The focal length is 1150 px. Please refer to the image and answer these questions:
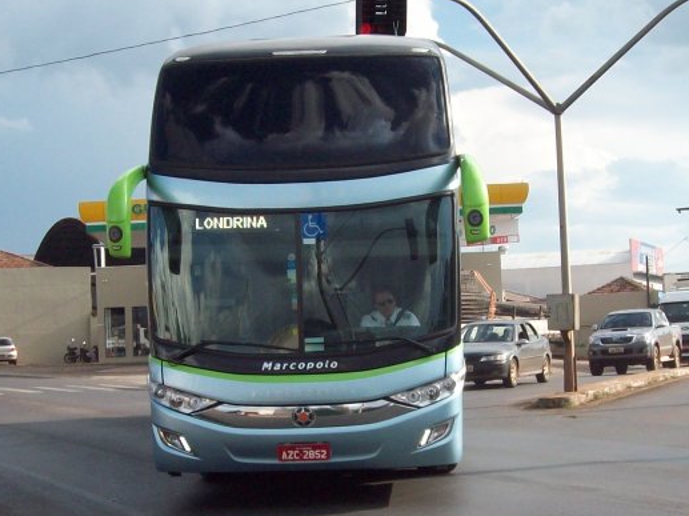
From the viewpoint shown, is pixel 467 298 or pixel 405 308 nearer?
pixel 405 308

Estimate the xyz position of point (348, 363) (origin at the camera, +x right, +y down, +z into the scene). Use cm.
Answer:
(3, 84, 918)

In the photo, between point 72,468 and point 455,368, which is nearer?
point 455,368

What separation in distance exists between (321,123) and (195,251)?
5.00 feet

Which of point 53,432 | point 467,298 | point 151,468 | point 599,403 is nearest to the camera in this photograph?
point 151,468

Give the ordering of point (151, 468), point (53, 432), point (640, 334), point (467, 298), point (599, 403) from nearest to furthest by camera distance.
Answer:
point (151, 468), point (53, 432), point (599, 403), point (640, 334), point (467, 298)

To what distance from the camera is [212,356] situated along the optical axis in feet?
30.4

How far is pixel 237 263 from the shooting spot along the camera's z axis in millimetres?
9481

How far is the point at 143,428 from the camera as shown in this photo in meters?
17.0

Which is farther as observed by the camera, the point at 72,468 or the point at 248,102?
the point at 72,468

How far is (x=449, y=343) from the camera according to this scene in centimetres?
944

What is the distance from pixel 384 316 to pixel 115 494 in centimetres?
334

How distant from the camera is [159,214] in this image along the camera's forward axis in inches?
378

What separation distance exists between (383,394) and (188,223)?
2.13 meters

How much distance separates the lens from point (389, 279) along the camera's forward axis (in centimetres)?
944

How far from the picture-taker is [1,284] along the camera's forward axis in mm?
63091

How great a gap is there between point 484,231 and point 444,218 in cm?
42

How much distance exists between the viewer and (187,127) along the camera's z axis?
9.75 m

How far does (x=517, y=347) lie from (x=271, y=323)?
1729 centimetres

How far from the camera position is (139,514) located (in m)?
9.70

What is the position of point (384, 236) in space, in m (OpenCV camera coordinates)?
(0.33, -0.18, 9.48)

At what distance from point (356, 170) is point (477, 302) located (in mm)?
40175

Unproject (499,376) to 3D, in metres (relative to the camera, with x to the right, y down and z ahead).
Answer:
(3.37, 2.58, 25.15)
